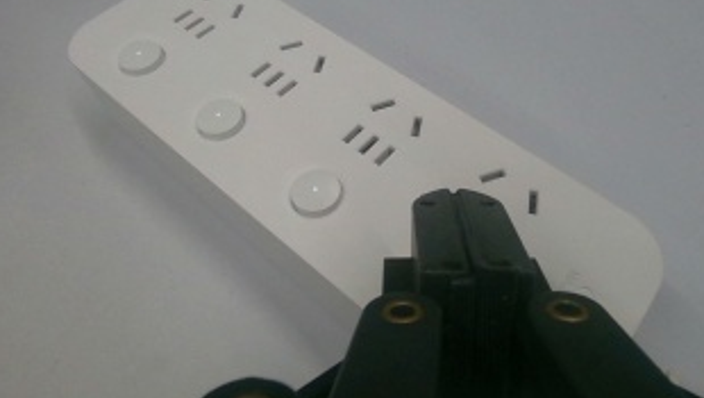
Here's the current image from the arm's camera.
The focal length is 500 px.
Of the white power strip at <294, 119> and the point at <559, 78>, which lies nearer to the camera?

The white power strip at <294, 119>.

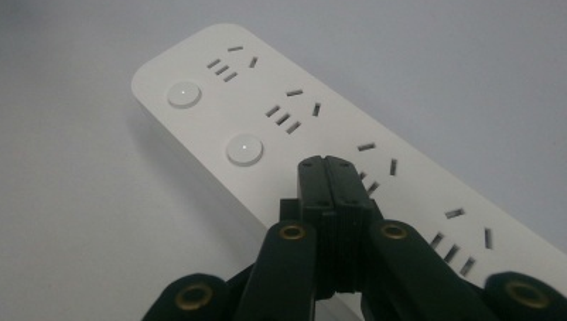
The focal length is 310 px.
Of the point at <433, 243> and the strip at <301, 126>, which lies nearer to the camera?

The point at <433, 243>.

